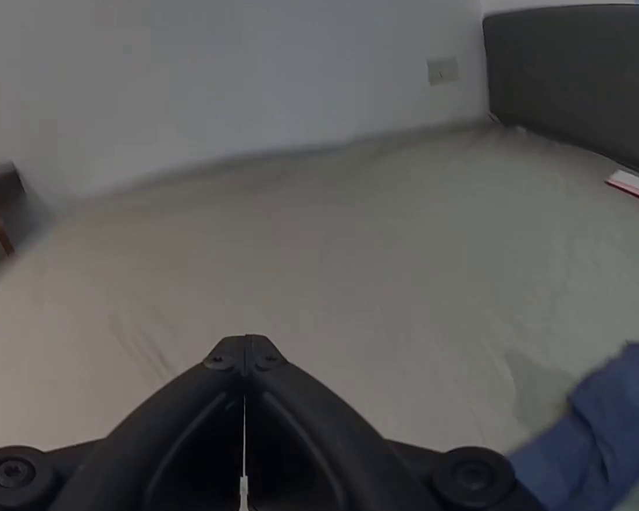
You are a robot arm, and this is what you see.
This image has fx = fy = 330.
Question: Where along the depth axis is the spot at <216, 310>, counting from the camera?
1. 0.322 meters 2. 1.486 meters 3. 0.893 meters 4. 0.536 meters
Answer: 4

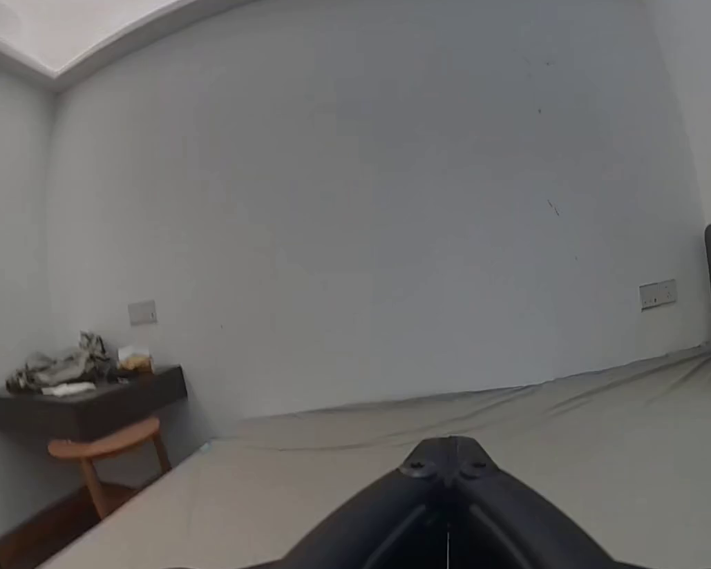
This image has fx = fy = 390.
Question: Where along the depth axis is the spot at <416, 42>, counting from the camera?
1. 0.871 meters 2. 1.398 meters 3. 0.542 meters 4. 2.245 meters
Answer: 2

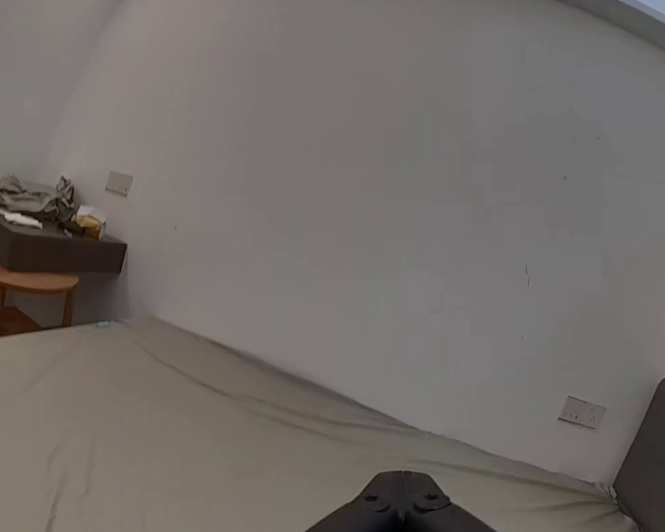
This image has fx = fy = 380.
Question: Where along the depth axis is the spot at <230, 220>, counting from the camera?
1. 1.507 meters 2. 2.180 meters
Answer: 1

